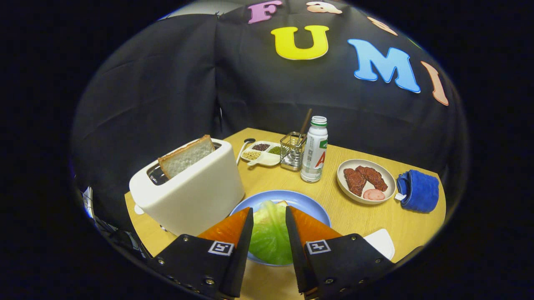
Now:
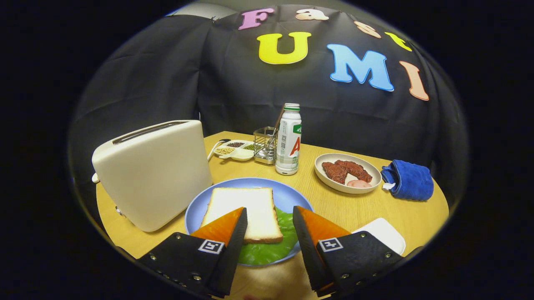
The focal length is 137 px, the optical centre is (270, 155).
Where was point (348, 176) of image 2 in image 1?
[367, 184]
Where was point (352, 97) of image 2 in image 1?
[377, 97]
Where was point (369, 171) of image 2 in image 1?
[385, 180]
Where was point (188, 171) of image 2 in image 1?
[223, 191]
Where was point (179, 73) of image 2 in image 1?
[193, 72]
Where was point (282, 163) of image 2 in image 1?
[307, 173]
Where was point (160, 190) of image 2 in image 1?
[202, 212]
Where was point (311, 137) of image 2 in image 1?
[334, 138]
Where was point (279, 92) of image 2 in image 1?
[302, 90]
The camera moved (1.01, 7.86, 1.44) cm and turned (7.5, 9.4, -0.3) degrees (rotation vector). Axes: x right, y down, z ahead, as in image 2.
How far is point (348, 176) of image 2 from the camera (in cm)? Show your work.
In image 1: (367, 184)
Lens distortion: too large to triangulate
Estimated depth ≈ 34.2 cm
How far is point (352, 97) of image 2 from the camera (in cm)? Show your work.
In image 1: (377, 97)
Lens distortion: too large to triangulate
Estimated depth ≈ 48.4 cm
